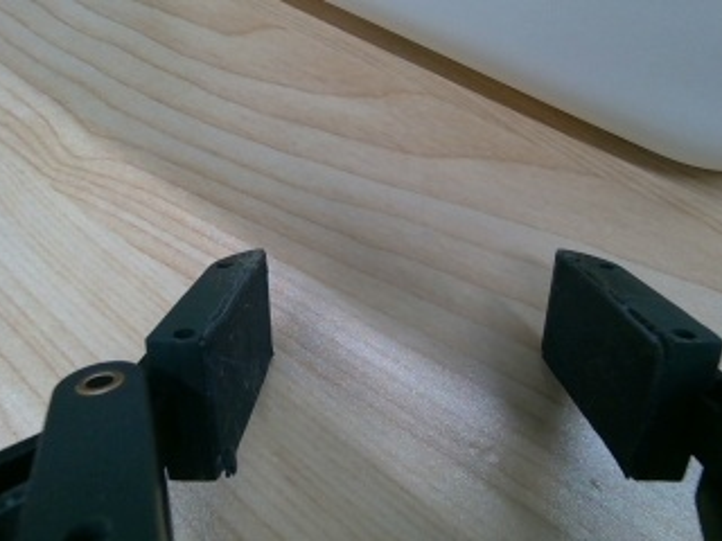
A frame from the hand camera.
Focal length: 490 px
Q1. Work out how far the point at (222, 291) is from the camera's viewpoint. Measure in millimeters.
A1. 71 mm

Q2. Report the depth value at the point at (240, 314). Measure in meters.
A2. 0.073 m

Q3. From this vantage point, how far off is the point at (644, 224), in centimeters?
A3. 12.0 cm

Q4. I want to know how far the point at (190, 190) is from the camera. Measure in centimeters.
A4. 12.8 cm

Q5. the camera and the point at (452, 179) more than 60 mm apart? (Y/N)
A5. Y

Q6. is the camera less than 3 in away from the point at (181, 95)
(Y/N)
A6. N

